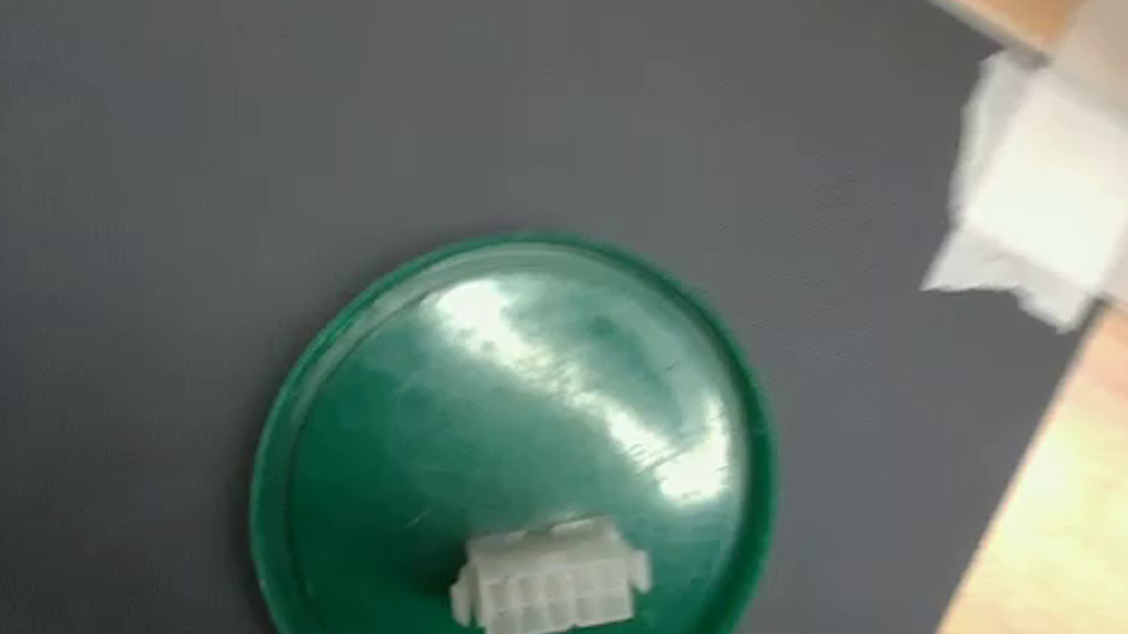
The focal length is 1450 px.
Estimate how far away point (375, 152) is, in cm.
23.9
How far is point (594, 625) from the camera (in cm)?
24.9
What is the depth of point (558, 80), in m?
0.246
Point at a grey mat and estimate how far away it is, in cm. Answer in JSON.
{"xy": [202, 3], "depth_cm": 23.2}
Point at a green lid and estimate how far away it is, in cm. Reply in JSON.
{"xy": [370, 433], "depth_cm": 23.8}
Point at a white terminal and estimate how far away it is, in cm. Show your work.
Position in the image: (550, 577)
Edges: (450, 597), (648, 563)
Apparent size = √((648 − 450)² + (597 − 563)²) = 201 px
Real size ≈ 3.2 cm
Depth = focal length × real size ÷ apparent size = 1450 × 3.2 ÷ 201 = 23.1 cm
